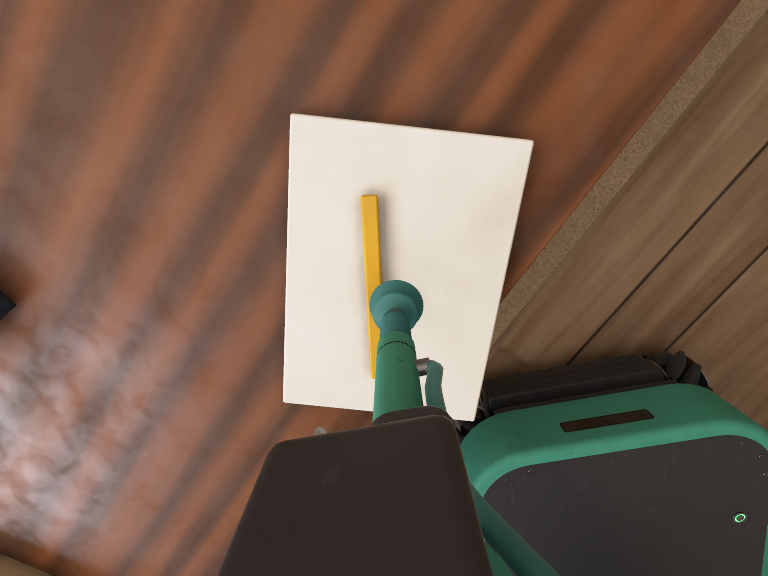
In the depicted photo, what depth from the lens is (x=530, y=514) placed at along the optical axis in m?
0.620

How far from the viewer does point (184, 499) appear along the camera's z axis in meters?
0.363

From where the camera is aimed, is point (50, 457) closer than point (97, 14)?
No

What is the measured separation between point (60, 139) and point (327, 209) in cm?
19.1

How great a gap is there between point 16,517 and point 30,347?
7.79 inches

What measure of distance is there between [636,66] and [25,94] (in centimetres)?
40.2

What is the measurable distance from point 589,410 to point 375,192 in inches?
23.08

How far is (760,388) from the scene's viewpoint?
0.835 metres

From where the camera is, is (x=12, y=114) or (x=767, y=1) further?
(x=767, y=1)

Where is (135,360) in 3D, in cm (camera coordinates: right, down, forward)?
(-20.7, 6.0, 31.7)

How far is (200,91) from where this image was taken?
0.829 feet

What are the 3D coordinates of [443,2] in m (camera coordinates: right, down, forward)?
(0.037, -0.176, 0.235)

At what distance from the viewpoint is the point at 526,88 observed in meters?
0.249

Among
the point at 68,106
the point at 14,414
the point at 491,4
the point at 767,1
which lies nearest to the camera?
the point at 491,4

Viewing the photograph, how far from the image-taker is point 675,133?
67.8 cm

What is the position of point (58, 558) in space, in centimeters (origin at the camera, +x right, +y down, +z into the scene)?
(-33.4, 27.7, 39.0)

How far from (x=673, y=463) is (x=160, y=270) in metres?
0.736

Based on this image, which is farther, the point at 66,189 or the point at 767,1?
the point at 767,1

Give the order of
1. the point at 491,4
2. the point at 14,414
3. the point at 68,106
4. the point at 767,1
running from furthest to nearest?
the point at 767,1 > the point at 14,414 > the point at 68,106 > the point at 491,4

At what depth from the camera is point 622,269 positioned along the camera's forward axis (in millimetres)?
757

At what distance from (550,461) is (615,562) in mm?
251

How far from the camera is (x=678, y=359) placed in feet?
2.400

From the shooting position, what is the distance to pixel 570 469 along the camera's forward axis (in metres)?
0.590
